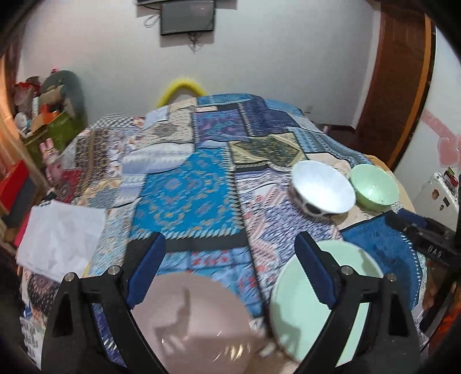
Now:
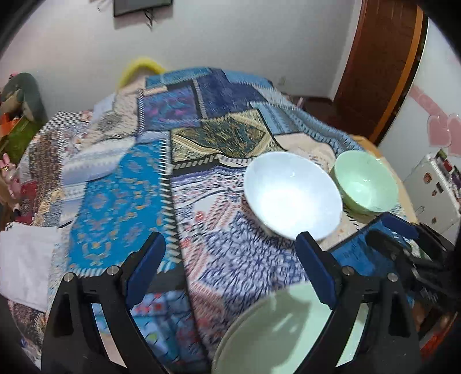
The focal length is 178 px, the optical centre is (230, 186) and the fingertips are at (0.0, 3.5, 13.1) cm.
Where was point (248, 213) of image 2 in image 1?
[292, 198]
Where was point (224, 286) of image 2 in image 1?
[277, 241]
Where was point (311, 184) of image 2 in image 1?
[334, 184]
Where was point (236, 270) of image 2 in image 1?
[286, 231]
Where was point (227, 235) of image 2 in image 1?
[279, 210]
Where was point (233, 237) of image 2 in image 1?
[283, 211]
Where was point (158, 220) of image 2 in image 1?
[225, 200]
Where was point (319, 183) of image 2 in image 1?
[340, 183]
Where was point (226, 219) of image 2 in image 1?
[277, 200]
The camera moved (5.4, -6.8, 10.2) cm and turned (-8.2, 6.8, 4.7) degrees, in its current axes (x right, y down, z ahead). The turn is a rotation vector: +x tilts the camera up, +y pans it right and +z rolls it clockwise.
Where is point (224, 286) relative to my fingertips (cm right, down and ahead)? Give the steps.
Same point in image 1: (277, 241)
Lens distortion: too large to triangulate
Estimated depth ≈ 17.6 cm
Right of the camera ≈ -0.7 cm
Down from the camera ≈ 11.2 cm
From the fingertips = (right, down, depth) − fingertips = (-0.7, 11.2, 17.6) − (0.0, 3.5, 13.1) = (-0.7, 7.7, 4.5) cm
Between the fingers? no
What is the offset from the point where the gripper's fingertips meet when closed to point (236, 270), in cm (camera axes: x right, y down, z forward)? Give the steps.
Same point in image 1: (286, 231)
Lens distortion: small
With the camera's turn undone = (286, 231) rotated by (8.2, -6.8, -4.7) degrees = (265, 200)
Parallax in y = 200 − 270 = -70 px
Pixels from centre = 200 − 186 = 14 px
Depth = (focal length × move down − pixels from centre × move ahead) / parallax = (178 × (-6.8) − 14 × 10.2) / (-70) = (-1210.4 − 142.8) / (-70) = -1353.2 / (-70) = 19.3 cm
Right of the camera ≈ 0.6 cm
Down from the camera ≈ 10.0 cm
From the fingertips = (right, down, depth) − fingertips = (0.6, 10.0, 19.3) − (0.0, 3.5, 13.1) = (0.6, 6.5, 6.2) cm
Between the fingers? no
